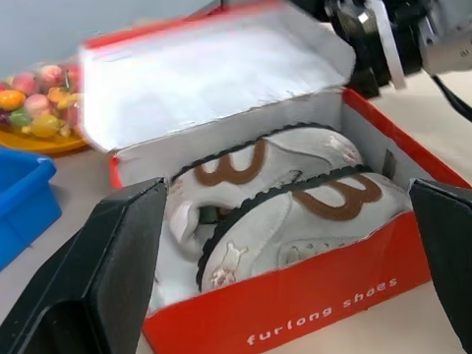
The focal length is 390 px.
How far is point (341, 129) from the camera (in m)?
0.334
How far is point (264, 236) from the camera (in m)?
0.235
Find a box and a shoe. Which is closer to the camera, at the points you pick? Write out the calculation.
Box: pixel (214, 83), depth ≈ 32.7 cm
Shoe: pixel (291, 223), depth ≈ 23.5 cm
Compare the depths: 23.5 < 32.7
Answer: shoe
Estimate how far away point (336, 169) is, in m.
0.272
